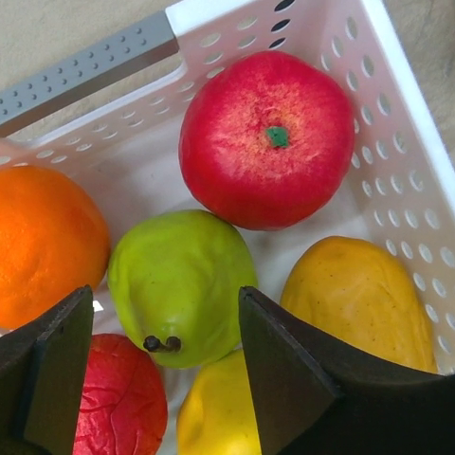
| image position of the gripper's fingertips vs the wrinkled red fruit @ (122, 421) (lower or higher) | higher |
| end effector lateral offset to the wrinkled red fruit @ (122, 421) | left: 1.9 centimeters |
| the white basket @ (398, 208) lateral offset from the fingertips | right: 9.6 centimeters |
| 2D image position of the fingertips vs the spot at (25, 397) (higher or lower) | higher |
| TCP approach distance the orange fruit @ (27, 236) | 2.9 centimeters |
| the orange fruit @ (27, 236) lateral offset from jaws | left: 5.5 centimeters |
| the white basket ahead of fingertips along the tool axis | 4.1 centimeters |
